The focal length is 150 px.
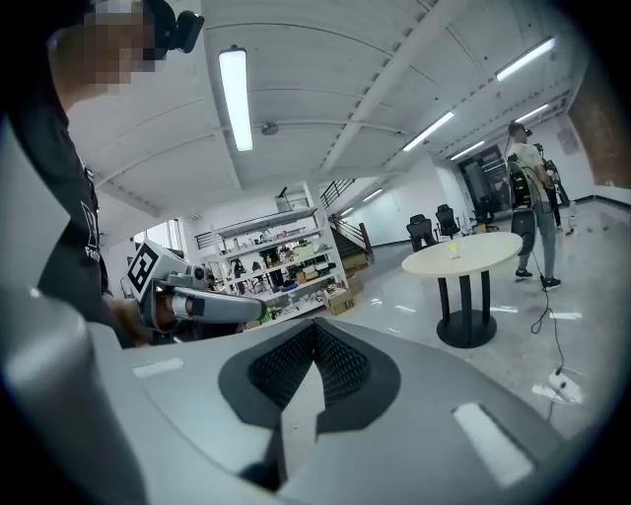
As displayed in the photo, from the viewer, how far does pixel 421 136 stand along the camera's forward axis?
2071 millimetres

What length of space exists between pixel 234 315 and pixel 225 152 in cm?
236.9

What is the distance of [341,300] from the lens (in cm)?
236.7

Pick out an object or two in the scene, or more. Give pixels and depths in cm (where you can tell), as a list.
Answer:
- table [482, 255]
- soap [453, 247]: 87.6 cm

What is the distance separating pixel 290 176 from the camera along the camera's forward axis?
10.412 feet

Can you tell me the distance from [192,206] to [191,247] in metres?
6.07

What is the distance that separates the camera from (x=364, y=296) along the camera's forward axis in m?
2.69

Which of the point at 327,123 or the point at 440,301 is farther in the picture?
the point at 327,123

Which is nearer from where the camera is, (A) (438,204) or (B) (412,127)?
(B) (412,127)

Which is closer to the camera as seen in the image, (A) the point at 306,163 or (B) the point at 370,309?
(B) the point at 370,309

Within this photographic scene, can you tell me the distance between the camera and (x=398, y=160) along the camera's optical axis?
3570mm

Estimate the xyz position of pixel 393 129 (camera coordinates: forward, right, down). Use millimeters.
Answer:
(2189, 1486, -2254)

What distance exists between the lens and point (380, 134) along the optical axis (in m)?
2.52

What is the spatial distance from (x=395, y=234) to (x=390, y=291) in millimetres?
4127

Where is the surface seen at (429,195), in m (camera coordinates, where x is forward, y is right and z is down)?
(4.096, 3.782, -1.746)

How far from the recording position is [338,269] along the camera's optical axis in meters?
2.82

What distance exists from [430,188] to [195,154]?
6071 mm

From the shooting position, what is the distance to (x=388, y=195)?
5.58 metres
